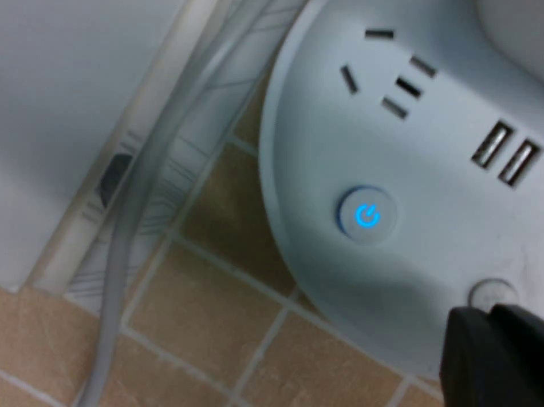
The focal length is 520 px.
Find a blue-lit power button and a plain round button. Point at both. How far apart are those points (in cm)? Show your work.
Blue-lit power button: at (366, 215), depth: about 14.2 cm
Plain round button: at (492, 292), depth: about 14.2 cm
Gap in the image plane: about 4.0 cm
Depth gap = 14.2 - 14.2 = 0.0 cm
Total distance = sqrt(gap in the image plane^2 + depth gap^2) = sqrt(4.0^2 + 0.0^2) = 4.0 cm
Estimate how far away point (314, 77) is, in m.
0.141
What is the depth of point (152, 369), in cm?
18.6
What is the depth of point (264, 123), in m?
0.147
